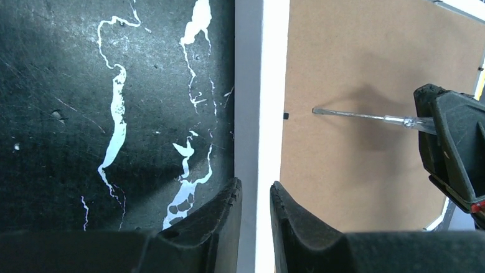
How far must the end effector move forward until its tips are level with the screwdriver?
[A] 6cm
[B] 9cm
[A] 6cm

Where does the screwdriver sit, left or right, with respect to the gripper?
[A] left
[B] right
[B] right

